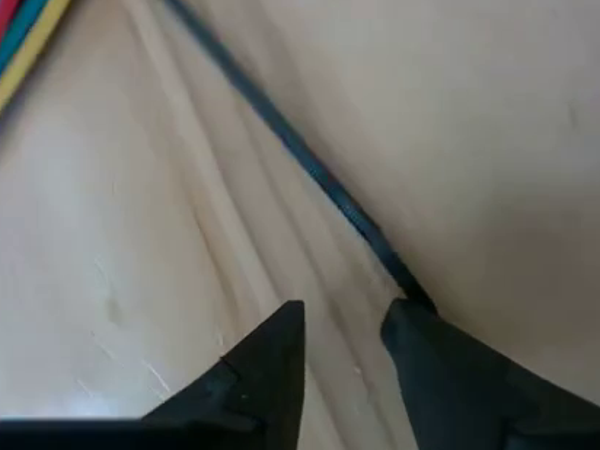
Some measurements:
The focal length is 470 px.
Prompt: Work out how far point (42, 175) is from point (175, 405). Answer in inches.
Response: 4.8 in

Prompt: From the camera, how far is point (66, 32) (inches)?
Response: 5.8 in

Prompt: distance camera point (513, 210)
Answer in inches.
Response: 4.3 in

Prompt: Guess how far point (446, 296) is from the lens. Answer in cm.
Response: 11.7 cm

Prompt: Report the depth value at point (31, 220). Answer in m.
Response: 0.158 m

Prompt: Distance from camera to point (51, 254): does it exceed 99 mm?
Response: Yes

